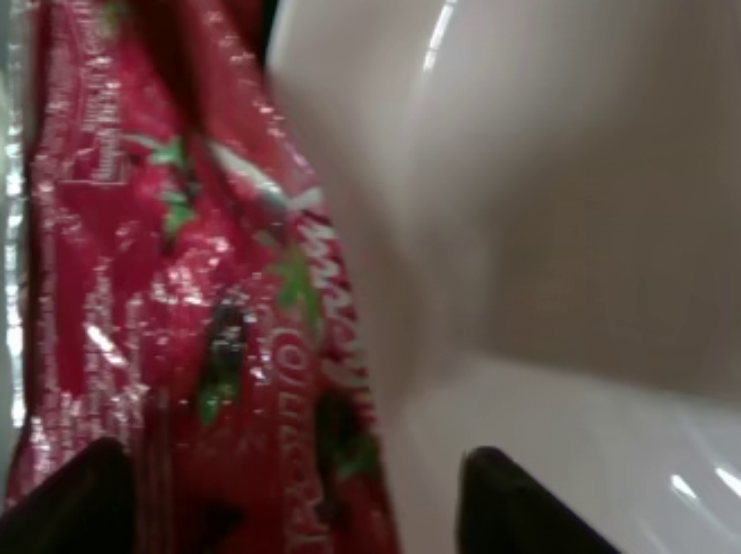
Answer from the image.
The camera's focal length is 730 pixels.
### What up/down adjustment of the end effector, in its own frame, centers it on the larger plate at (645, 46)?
It's 52 mm up.

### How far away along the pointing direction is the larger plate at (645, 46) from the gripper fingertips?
Roughly 19 mm.

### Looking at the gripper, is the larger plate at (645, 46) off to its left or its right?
From what I can see, right.

